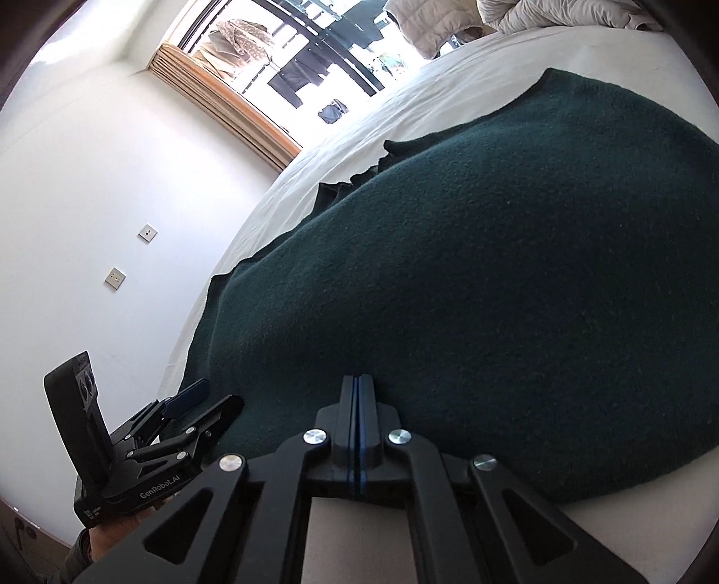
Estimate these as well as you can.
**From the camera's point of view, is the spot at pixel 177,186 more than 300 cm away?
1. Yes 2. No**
2

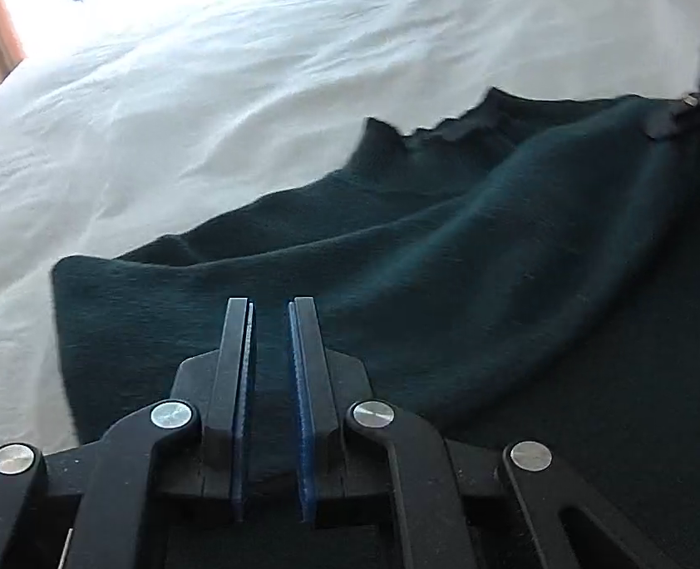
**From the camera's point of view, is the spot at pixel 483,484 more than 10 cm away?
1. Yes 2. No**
2

